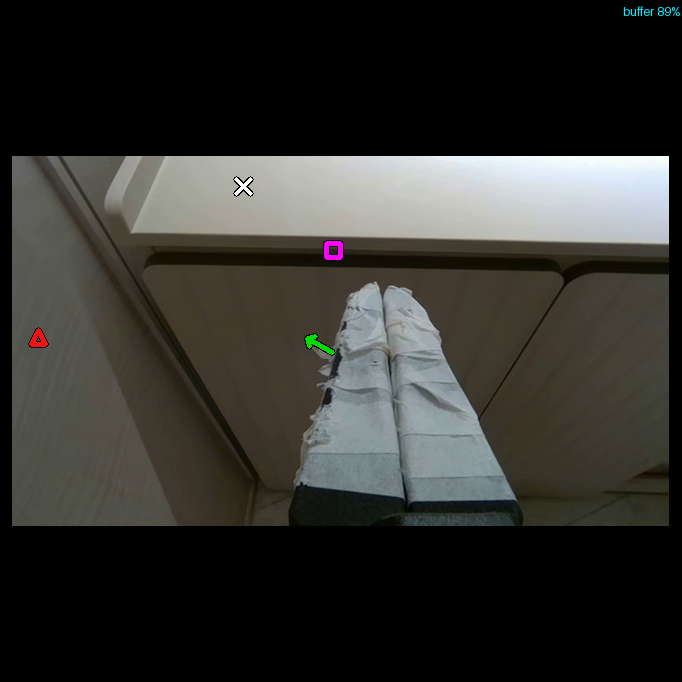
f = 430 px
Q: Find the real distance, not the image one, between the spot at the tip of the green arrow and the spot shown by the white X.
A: About 183 mm apart.
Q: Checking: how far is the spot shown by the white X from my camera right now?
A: 405 mm, roughly.
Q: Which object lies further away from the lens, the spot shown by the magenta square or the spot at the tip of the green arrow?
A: The spot at the tip of the green arrow is further away.
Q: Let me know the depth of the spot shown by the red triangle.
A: The camera is 364 mm from the spot shown by the red triangle.
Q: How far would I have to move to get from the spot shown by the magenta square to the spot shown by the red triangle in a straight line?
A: Roughly 262 mm in a straight line.
